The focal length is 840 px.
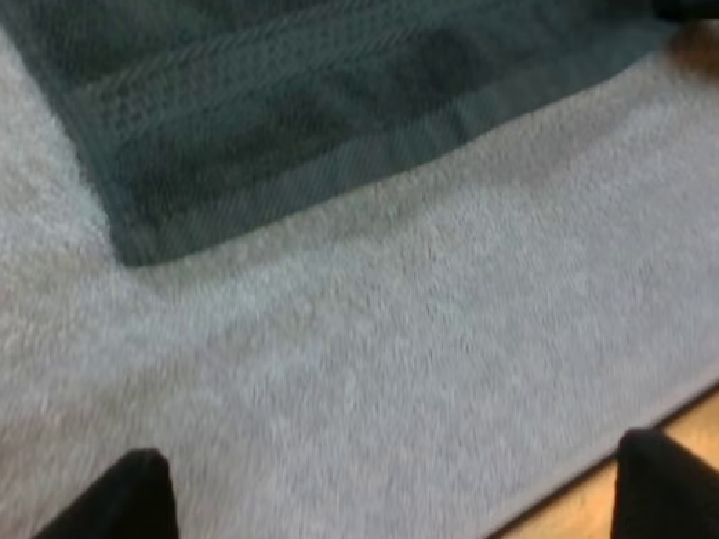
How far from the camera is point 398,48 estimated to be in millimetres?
313

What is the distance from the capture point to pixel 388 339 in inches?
11.31

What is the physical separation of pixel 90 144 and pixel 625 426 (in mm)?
212

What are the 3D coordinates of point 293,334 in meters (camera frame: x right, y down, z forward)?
(-0.022, 0.021, 0.277)

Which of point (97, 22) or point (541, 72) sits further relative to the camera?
point (541, 72)

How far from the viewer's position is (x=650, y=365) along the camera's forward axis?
0.319 m

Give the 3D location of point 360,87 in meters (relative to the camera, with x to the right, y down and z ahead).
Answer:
(0.001, -0.066, 0.302)

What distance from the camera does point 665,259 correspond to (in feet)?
1.084

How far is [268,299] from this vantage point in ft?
0.908

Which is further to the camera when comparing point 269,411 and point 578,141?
point 578,141

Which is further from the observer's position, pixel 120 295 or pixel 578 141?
pixel 578 141

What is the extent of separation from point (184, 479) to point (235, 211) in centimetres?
8.6

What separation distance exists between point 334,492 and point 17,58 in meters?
0.170

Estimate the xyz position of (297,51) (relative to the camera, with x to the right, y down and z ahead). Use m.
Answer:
(-0.022, -0.077, 0.298)

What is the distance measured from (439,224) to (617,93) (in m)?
0.105

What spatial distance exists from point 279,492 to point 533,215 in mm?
138

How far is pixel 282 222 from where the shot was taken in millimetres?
283

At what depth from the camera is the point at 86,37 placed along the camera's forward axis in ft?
0.891

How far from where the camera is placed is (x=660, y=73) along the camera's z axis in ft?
1.166

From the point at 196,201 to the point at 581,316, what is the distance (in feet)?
0.482

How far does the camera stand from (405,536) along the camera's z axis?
272 mm
